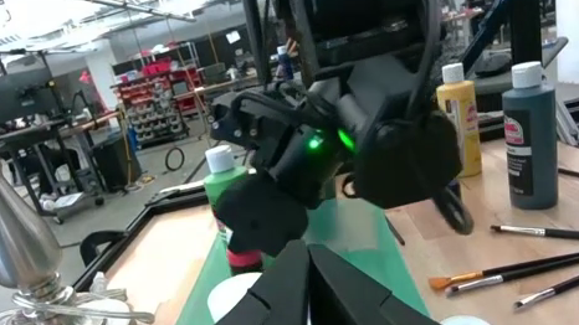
### Sideways move to line up with the white cap @ (x=527, y=72), please. Roughly is fine.
27 centimetres right

### What is the remaining forward travel for the fingers to reach the white cap @ (x=527, y=72)? Roughly is fine.
36 centimetres

### How much up-down offset separates the white cap @ (x=527, y=72) from the TCP's approach line in the tool frame? Roughly is fine.
3 centimetres up

